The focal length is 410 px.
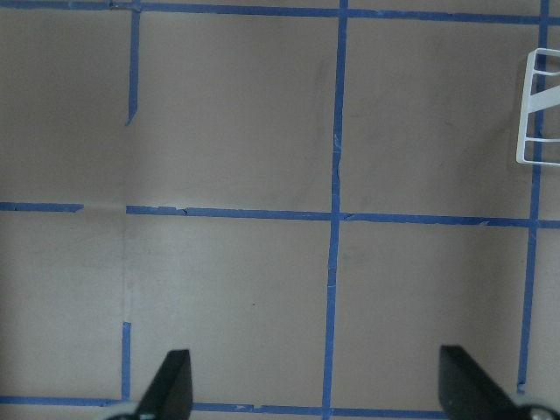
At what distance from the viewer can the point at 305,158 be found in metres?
0.483

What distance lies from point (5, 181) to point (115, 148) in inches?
5.45

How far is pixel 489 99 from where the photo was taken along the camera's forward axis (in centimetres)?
47.9

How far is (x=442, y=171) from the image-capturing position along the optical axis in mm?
483

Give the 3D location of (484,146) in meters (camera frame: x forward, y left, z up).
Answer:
(0.481, -0.240, 0.075)

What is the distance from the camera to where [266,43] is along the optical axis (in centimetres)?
47.6

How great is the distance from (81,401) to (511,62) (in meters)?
0.659

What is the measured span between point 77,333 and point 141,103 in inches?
11.36

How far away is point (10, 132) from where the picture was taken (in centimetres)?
48.2

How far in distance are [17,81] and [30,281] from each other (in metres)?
0.239

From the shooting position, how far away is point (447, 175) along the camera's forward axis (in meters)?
0.483

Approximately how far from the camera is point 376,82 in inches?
18.82

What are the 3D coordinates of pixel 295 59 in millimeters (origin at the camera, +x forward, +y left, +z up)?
(477, -16, 176)

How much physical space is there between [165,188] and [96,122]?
0.112 metres

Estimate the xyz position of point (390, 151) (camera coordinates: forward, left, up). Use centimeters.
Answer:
(48.2, -12.9, 6.9)

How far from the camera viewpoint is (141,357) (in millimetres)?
495

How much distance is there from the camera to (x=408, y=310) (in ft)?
1.612

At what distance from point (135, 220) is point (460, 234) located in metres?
0.389
